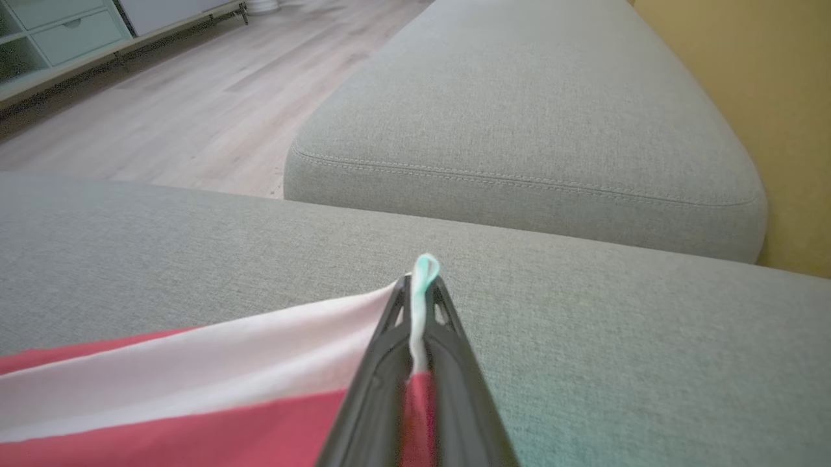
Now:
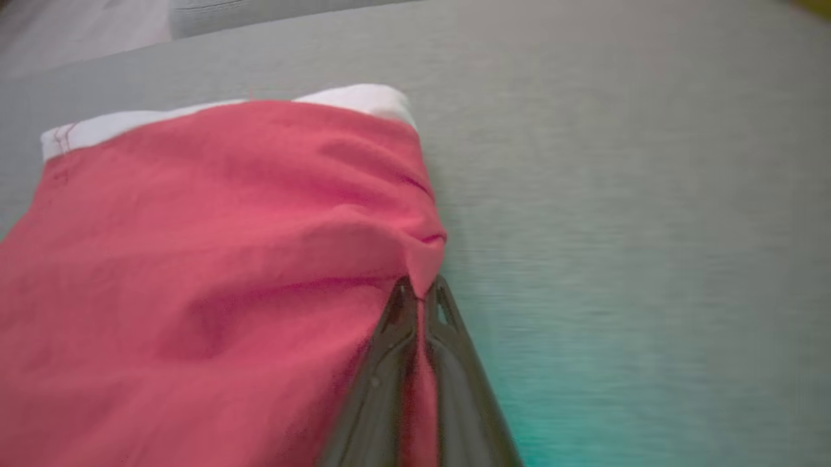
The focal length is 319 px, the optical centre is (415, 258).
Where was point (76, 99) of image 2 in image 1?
[156, 248]
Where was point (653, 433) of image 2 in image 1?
out of view
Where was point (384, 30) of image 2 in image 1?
[552, 282]
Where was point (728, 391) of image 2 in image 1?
out of view
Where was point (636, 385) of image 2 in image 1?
out of view
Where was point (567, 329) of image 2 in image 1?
out of view
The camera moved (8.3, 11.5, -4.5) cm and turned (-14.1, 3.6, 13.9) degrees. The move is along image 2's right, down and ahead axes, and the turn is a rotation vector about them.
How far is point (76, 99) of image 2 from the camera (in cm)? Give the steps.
Same point in image 1: (156, 248)
Lens distortion: too large to triangulate
Depth by eye ~ 23.9 cm
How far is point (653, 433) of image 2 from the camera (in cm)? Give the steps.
Same point in image 1: out of view, so can't triangulate
Depth by eye ~ 10.0 cm
